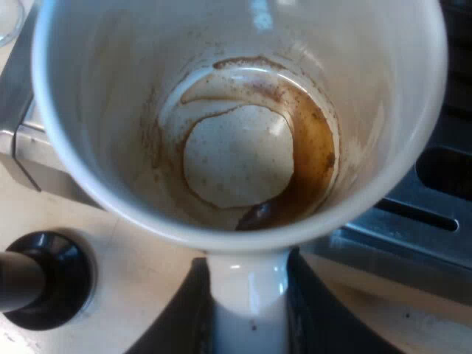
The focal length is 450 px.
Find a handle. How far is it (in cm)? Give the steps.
Location: (248, 284)
Edge pixels: (214, 302), (285, 302)
Span in pixels = 285 - 214 = 71 px
Physical span ≈ 1.5 cm
Depth = focal length * physical span / span in pixels = 450 * 1.5 / 71 = 9.5 cm
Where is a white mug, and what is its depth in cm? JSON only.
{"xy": [113, 59], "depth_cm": 12.4}
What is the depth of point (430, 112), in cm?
9.5
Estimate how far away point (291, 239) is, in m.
0.09
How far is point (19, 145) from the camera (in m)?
0.21
